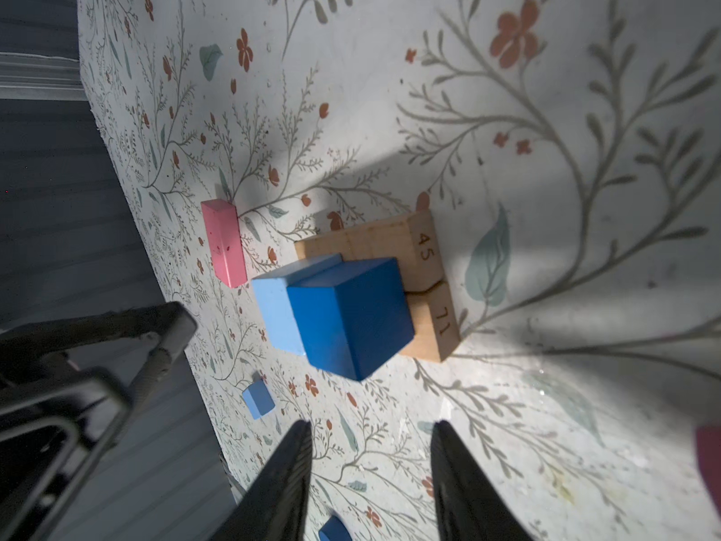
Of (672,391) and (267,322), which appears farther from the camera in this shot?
(267,322)

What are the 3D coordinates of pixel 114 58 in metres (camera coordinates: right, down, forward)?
(-0.267, -0.217, 0.336)

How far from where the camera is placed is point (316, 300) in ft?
0.320

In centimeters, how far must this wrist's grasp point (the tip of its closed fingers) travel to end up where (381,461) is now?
11.1

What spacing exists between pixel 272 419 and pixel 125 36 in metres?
0.374

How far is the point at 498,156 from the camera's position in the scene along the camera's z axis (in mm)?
87

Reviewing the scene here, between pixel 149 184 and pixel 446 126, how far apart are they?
41.9 cm

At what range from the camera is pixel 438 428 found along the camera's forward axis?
89 mm

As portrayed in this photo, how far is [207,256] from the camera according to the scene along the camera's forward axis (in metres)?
0.311

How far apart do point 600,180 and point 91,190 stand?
0.741 m

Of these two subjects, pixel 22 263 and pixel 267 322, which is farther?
pixel 22 263

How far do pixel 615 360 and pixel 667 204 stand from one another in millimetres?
41

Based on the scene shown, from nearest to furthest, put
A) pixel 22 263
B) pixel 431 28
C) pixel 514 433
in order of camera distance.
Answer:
pixel 431 28
pixel 514 433
pixel 22 263

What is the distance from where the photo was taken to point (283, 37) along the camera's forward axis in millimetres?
136

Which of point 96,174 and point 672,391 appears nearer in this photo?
point 672,391

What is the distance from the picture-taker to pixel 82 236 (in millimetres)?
555

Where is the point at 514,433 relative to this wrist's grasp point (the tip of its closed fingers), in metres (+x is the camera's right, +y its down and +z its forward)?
(0.055, 0.008, 0.016)

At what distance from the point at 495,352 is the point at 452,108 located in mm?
79

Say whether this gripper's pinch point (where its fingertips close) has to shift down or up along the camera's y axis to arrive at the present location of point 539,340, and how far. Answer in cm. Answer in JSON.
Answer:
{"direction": "up", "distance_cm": 2.8}

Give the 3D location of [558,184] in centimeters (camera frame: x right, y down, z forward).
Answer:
(5.3, -2.2, 7.8)

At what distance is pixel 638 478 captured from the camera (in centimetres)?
8.6

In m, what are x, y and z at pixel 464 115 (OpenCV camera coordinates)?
(0.032, -0.044, 0.090)

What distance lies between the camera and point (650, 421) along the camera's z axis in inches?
3.11

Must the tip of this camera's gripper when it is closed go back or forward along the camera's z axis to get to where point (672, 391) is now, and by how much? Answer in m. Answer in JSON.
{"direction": "back", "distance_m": 0.022}

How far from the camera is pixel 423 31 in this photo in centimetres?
9.1

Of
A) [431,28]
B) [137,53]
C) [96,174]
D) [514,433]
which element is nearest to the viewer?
[431,28]

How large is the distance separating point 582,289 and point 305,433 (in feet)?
0.285
